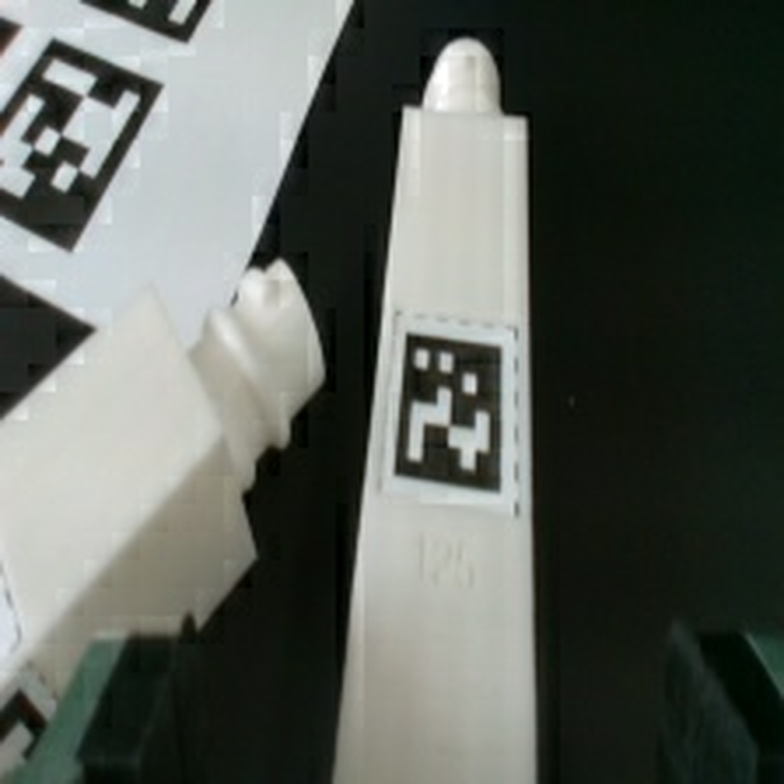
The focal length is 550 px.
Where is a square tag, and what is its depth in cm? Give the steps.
Position in the image: (453, 390)
Endpoints: (391, 409), (517, 418)
Size in pixels = sqrt((517 - 391)^2 + (418 - 409)^2) = 126 px
True size: about 2.4 cm
Depth = focal length * true size / size in pixels = 550 * 2.4 / 126 = 10.5 cm
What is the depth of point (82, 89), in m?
0.190
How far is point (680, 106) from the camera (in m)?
0.188
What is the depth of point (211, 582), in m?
0.120
